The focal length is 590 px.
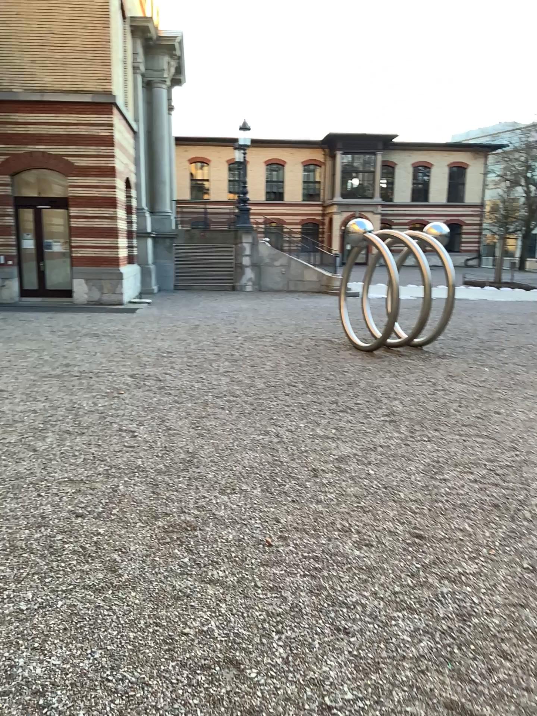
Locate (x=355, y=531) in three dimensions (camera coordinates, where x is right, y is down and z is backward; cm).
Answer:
(52, 107, -351)

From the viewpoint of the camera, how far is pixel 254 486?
4102mm

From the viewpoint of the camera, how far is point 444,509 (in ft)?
12.6

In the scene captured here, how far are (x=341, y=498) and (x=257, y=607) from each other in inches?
53.2

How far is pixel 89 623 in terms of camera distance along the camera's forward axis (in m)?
2.59

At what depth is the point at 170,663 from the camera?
7.80 feet

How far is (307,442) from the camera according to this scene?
16.3ft

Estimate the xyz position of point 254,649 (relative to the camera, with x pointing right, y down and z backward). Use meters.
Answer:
(-0.05, 1.24, -2.47)

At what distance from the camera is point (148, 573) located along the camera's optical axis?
299cm

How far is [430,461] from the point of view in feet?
15.3

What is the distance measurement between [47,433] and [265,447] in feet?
6.01

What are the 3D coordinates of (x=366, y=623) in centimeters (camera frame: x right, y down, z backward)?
(44, 123, -266)

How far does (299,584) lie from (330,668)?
58cm

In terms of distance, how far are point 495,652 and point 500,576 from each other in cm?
63

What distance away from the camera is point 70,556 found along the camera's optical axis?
10.2ft

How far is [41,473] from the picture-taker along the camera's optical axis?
4.20m

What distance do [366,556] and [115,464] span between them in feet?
6.77
